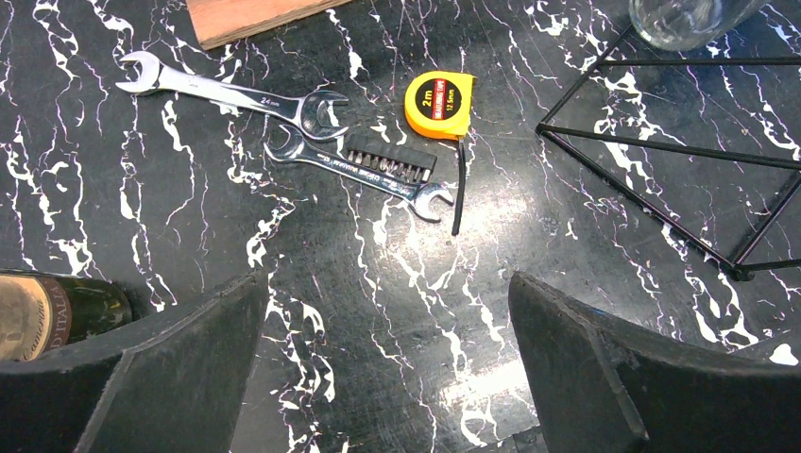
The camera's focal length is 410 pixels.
required lateral move for the wine bottle at [59, 309]: left
lateral correction for the wooden board at [226, 19] (mm): 155 to the left
approach-axis distance from the jaw tips to the wine bottle at [59, 309] (mm): 45
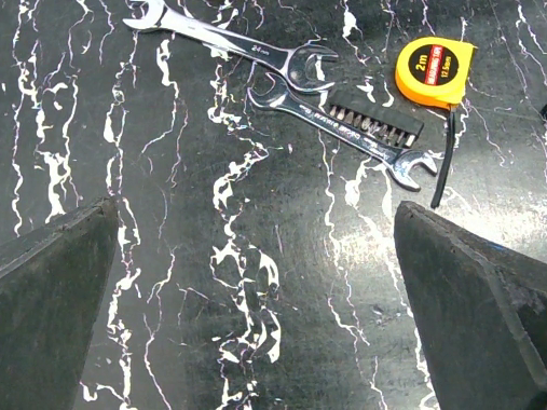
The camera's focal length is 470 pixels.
required lateral move for the yellow tape measure at [433, 59]: right
approach-axis distance from the jaw tips to the yellow tape measure at [433, 59] (mm): 222
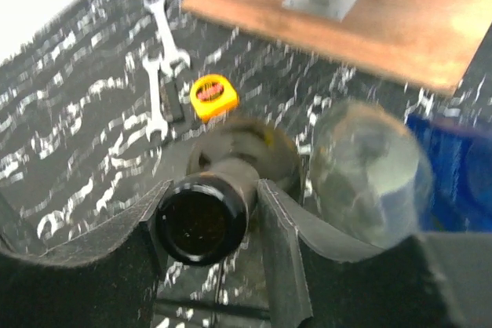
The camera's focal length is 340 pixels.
approach-axis distance from the jaw tips to the tape measure at [213, 96] (mm): 255
